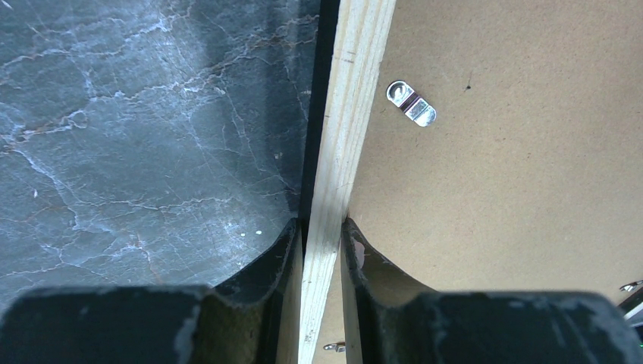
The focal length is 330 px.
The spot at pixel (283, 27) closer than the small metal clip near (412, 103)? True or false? true
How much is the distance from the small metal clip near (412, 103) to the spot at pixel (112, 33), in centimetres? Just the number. 9.9
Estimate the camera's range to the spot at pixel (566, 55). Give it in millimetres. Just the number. 124
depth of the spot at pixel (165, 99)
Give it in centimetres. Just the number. 10.6
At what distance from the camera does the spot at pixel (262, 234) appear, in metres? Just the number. 0.158
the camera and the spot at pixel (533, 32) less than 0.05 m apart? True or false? false
